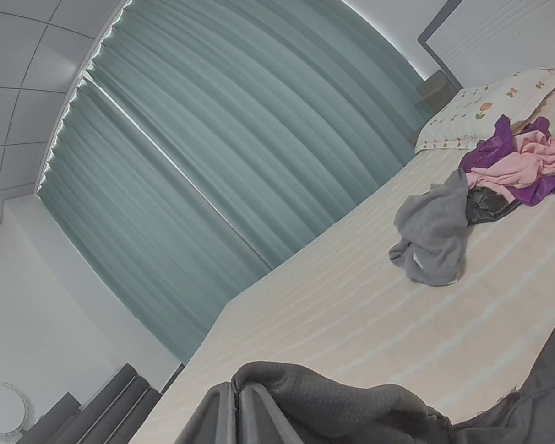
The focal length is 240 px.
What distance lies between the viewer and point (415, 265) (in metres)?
0.458

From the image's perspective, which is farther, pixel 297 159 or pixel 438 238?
pixel 297 159

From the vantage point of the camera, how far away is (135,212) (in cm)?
190.3

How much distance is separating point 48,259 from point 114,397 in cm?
162.4

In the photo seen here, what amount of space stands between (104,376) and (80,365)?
0.283 metres

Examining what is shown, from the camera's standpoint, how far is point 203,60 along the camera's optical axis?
154.3 cm

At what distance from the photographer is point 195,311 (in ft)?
6.777

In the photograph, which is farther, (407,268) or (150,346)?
(150,346)

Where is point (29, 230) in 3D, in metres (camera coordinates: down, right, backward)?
(-0.029, -2.676, -1.741)

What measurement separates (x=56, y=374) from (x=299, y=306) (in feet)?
8.085

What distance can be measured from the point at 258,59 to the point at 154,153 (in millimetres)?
1057

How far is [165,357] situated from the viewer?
2154 mm

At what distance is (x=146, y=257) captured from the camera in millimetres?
2004

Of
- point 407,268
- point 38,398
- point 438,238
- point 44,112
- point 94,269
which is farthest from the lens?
point 94,269

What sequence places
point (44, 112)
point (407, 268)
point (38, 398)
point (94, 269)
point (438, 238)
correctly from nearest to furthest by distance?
point (438, 238)
point (407, 268)
point (38, 398)
point (44, 112)
point (94, 269)

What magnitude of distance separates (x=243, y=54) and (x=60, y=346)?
9.998ft

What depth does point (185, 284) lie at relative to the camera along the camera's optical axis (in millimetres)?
2010

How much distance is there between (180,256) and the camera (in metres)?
1.945

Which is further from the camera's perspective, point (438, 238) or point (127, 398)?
point (127, 398)

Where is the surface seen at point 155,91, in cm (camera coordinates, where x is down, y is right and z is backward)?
(-107.3, -90.5, -163.1)

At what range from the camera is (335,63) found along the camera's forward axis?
146.5 centimetres

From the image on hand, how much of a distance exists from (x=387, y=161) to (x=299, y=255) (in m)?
0.882

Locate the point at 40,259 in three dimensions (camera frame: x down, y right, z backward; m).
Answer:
(0.294, -2.451, -1.688)
